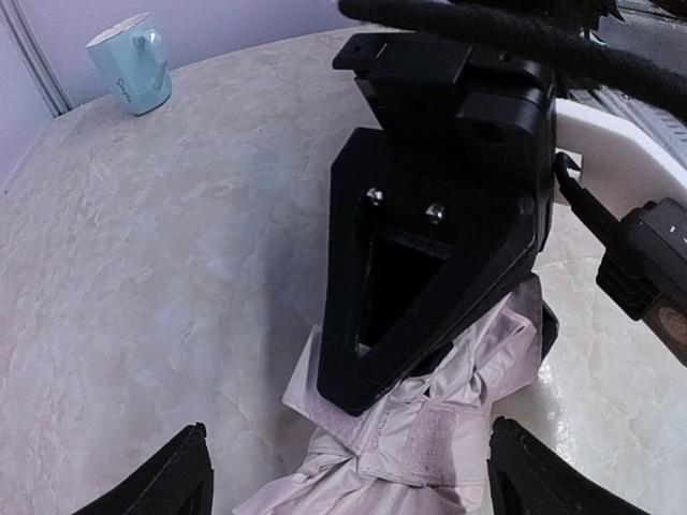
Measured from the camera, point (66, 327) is 219 millimeters away.
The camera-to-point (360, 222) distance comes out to 119 millimeters.
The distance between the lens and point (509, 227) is 91 millimeters.
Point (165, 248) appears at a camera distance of 248 millimeters.
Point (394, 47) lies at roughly 94 millimeters from the camera.
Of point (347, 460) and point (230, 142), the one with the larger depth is point (230, 142).
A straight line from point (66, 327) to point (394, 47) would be 271 millimeters long.
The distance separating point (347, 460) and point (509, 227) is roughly 86 millimeters.
